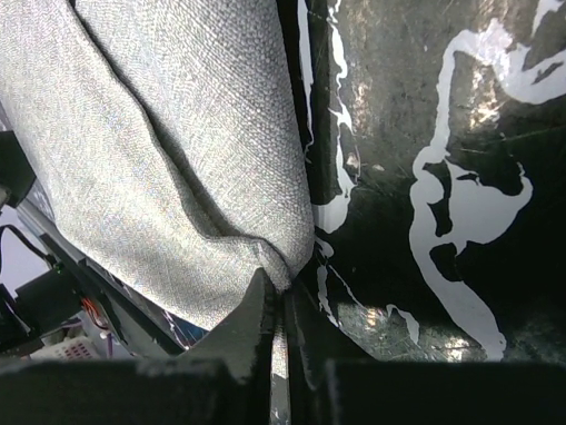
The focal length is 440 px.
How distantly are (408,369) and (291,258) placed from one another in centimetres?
9.5

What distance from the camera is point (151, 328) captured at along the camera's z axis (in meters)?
0.390

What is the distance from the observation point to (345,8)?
0.084m

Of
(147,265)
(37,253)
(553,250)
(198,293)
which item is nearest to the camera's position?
(553,250)

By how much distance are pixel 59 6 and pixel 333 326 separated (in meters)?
0.152

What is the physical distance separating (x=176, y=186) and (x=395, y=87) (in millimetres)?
86

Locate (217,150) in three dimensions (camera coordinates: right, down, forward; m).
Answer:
(-0.019, -0.017, 0.124)

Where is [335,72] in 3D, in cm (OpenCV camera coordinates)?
(1.1, -3.0, 9.3)

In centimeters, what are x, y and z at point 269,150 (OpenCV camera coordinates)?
(-0.3, -1.6, 11.2)

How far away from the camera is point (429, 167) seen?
0.286 feet

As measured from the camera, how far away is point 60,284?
1.694 feet

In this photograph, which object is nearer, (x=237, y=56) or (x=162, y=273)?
(x=237, y=56)

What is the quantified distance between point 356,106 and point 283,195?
3.4cm

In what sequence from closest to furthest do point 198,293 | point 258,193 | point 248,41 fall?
point 248,41 → point 258,193 → point 198,293

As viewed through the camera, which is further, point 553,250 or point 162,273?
point 162,273

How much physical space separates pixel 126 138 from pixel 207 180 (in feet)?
0.165

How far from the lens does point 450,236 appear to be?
0.300 feet

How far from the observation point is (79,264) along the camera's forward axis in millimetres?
497

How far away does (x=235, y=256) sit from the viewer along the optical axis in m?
0.143

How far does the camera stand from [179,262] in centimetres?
17.9

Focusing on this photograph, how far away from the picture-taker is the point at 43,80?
0.676 ft

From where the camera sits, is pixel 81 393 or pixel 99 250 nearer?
pixel 81 393

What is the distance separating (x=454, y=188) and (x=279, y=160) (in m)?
0.045
